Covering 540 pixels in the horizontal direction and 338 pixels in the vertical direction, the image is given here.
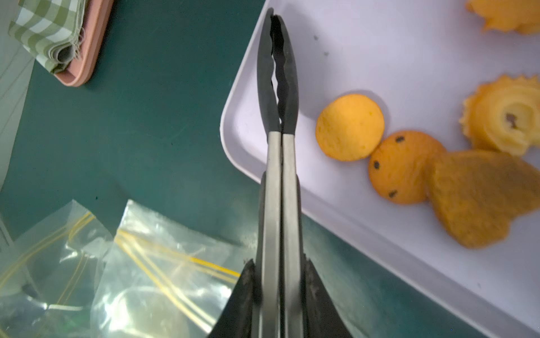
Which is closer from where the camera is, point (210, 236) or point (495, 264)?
point (495, 264)

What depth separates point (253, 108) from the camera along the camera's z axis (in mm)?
158

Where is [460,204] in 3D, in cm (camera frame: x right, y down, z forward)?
(9.5, 1.9, 9.7)

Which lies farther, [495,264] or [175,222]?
[175,222]

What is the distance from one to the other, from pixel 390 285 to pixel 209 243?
0.14 metres

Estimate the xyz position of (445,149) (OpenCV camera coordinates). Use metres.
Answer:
(0.097, -0.008, 0.109)

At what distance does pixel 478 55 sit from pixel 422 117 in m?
0.04

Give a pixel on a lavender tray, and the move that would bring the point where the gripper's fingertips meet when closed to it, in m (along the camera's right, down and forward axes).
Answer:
[365, 49], offset (0.059, -0.123, 0.033)

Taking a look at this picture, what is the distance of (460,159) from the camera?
0.324 ft

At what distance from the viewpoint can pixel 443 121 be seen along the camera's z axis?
113mm

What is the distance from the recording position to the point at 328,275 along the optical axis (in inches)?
5.36

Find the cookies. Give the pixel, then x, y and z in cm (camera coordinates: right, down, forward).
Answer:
(350, 127), at (4.8, -2.3, 12.6)

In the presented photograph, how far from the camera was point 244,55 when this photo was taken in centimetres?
15.3

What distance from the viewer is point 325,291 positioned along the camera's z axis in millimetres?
63

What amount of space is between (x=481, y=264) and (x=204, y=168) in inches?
8.01

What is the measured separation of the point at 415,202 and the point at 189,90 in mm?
206

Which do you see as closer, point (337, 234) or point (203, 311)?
point (337, 234)

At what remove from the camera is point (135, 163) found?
0.22m

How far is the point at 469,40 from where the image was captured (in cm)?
10.9
